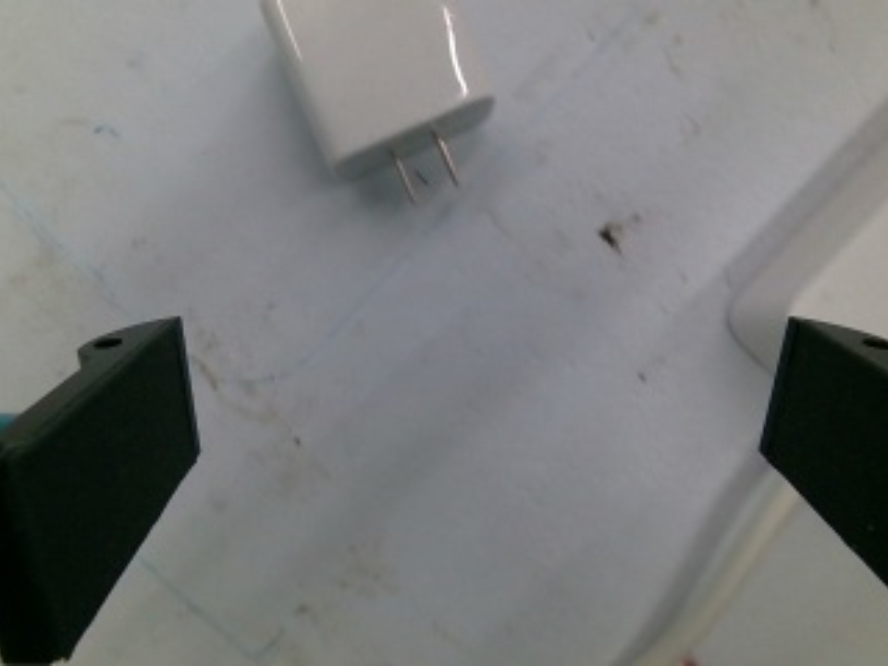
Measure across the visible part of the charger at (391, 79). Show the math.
Real span ≈ 4.5 cm
Endpoints: (305, 115), (472, 47)
Span in the image = √((472 − 305)² + (115 − 47)²) = 180 px
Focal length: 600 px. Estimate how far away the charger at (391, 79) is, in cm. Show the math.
Distance = focal length × real span ÷ span in the image = 600 × 4.5 ÷ 180 = 15.0 cm
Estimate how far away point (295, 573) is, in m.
0.182
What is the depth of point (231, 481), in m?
0.182
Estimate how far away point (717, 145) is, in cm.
17.7
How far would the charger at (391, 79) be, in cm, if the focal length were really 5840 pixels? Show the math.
Distance = focal length × real span ÷ span in the image = 5840 × 4.5 ÷ 180 = 146.0 cm
